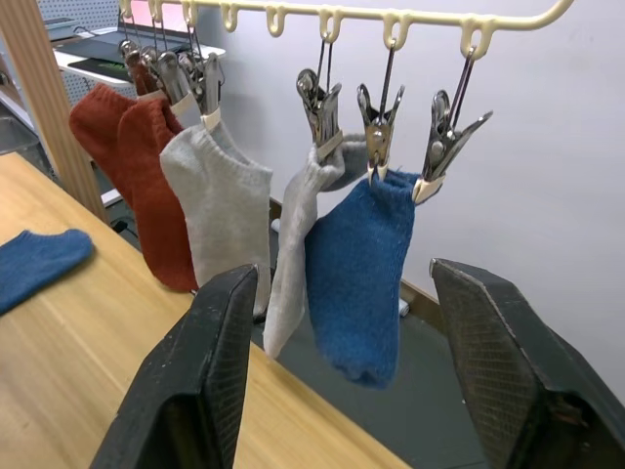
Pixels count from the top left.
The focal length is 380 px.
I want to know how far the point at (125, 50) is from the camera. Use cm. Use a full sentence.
The camera sees the point at (125, 50) at a depth of 28.2 centimetres.
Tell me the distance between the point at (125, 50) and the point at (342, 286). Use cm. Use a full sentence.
The point at (125, 50) and the point at (342, 286) are 23.7 centimetres apart.
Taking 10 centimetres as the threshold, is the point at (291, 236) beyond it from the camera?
yes
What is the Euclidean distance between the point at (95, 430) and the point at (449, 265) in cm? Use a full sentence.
The actual distance between the point at (95, 430) and the point at (449, 265) is close to 29.7 centimetres.
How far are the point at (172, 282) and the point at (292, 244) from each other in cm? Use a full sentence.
The vector from the point at (172, 282) to the point at (292, 244) has a length of 18.7 centimetres.
